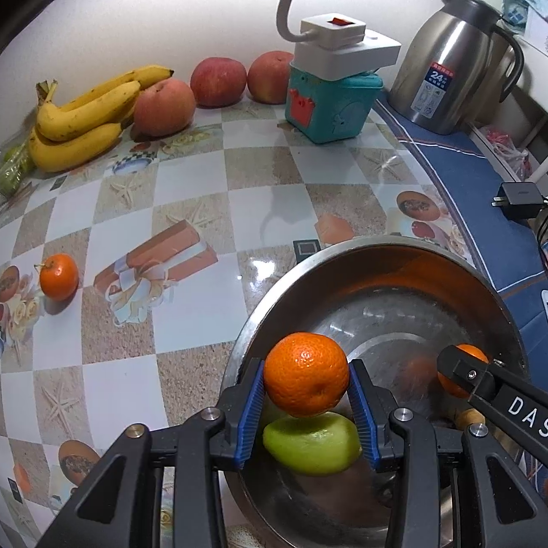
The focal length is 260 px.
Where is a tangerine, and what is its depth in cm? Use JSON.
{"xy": [307, 375], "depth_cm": 9.9}
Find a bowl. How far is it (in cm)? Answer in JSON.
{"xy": [393, 299], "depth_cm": 18.6}
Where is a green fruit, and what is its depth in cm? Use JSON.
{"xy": [323, 444], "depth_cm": 11.4}
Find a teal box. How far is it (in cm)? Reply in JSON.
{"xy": [328, 111], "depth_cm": 20.5}
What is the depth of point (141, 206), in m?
0.18
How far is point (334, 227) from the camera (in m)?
0.20
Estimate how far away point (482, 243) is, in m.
0.24
